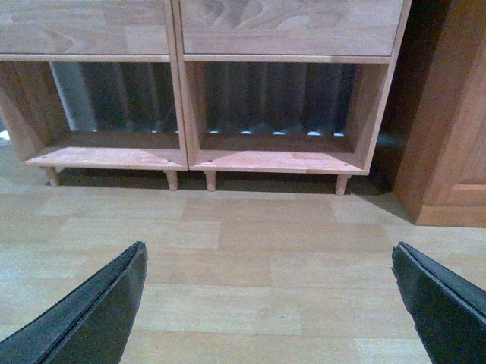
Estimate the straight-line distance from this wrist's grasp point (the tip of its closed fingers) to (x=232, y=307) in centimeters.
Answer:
66.4

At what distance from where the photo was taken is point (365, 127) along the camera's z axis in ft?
3.142

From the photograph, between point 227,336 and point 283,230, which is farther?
point 283,230

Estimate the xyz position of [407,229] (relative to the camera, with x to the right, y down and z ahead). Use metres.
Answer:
(0.513, 0.137, 0.939)

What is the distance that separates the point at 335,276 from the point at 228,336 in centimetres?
31.8

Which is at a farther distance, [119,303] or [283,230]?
[283,230]

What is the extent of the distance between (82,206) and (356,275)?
35.09 inches

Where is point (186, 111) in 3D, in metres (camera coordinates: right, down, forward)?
(-0.172, -0.226, 0.914)

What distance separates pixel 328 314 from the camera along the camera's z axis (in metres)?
0.691

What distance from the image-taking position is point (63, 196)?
1071mm

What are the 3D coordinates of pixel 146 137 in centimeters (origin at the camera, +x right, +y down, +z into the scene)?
(-39.0, -19.5, 122.2)

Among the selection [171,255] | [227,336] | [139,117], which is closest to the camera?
[227,336]

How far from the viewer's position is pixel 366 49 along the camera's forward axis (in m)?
0.774

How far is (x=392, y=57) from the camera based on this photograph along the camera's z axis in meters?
0.778

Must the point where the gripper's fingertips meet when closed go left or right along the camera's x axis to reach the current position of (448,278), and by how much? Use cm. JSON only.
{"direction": "right", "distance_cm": 4.7}

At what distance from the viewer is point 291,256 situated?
0.847 metres

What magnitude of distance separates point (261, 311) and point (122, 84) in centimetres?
96.1

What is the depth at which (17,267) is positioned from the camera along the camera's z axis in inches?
31.42

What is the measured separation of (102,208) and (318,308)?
0.755 m

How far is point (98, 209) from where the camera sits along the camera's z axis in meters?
1.013

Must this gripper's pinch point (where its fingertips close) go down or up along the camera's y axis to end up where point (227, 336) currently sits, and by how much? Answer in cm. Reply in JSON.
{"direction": "down", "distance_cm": 30.2}

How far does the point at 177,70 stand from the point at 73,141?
618 mm

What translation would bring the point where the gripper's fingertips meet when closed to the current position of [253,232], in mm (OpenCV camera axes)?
(25, 121, 828)

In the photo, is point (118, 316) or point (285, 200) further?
point (285, 200)

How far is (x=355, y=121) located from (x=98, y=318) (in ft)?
3.557

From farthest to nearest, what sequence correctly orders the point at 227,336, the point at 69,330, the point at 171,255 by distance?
the point at 171,255 > the point at 227,336 > the point at 69,330

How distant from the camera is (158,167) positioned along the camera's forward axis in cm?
104.1
